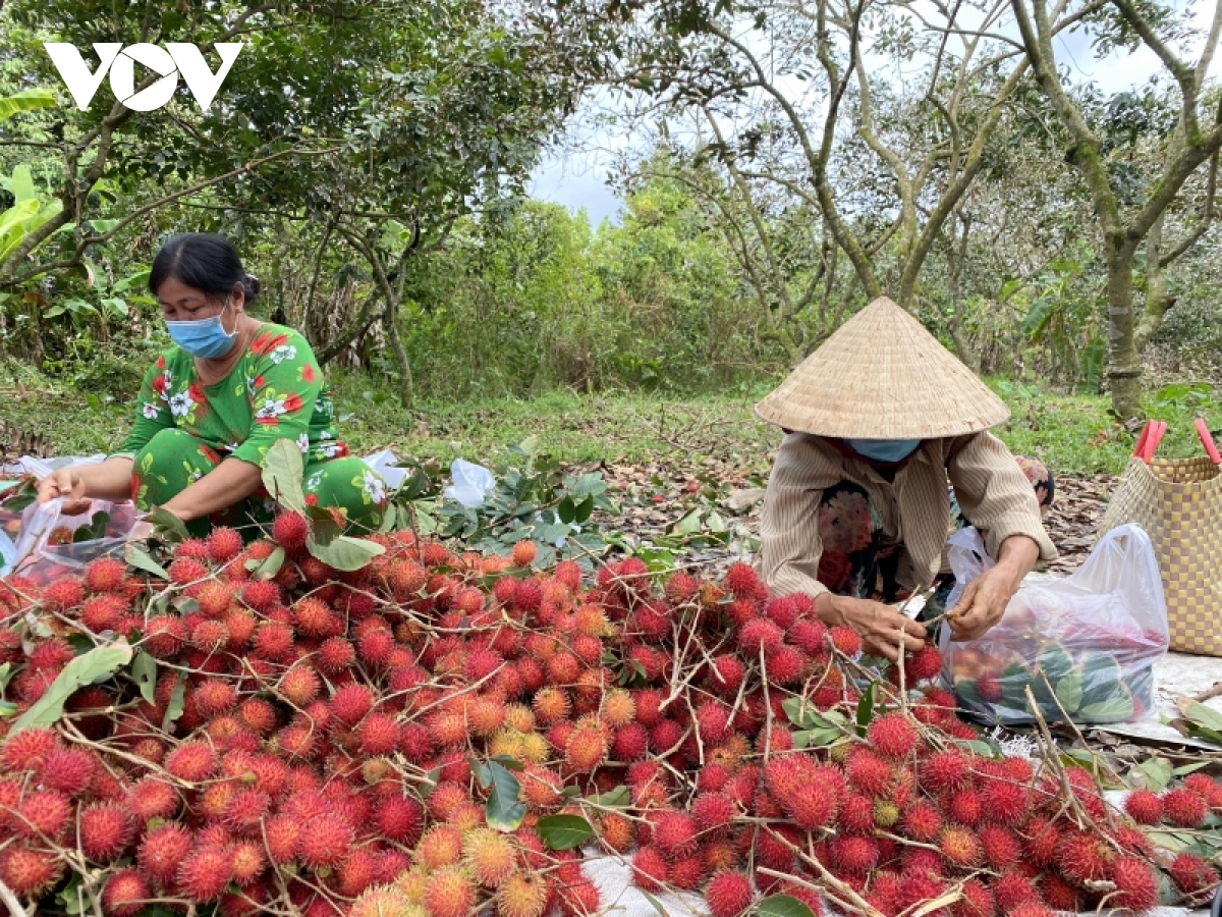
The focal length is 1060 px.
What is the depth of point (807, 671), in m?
1.489
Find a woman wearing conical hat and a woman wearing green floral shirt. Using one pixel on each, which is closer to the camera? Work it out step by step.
Woman wearing conical hat: pixel (892, 482), depth: about 195.2 cm
Woman wearing green floral shirt: pixel (225, 406), depth: about 224.4 cm
Compare the depths: 195.2 < 224.4
Answer: woman wearing conical hat
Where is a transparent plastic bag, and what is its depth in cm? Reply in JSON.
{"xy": [1071, 643], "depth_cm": 186.5}
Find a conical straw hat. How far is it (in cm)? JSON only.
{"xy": [882, 385], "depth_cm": 176.9}
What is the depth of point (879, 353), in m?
1.811
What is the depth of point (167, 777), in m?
1.201
